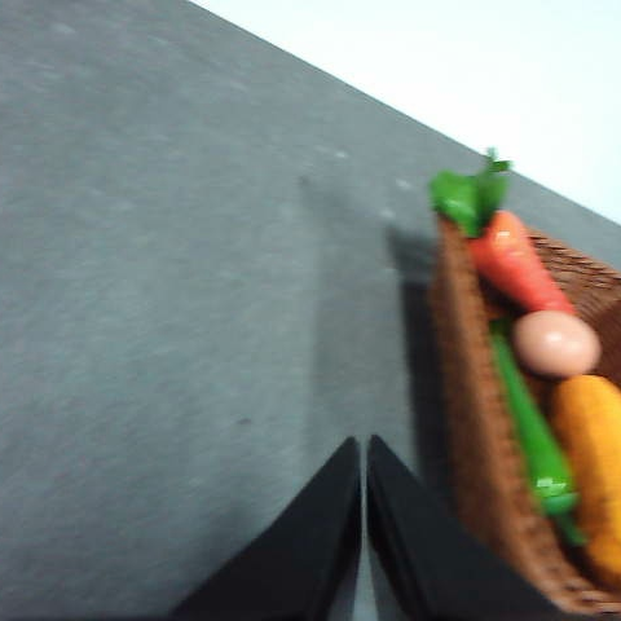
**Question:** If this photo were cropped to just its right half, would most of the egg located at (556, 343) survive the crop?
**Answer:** Yes

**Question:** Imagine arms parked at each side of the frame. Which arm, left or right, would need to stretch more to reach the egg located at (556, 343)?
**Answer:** Left

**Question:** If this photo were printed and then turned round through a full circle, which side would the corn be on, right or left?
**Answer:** Right

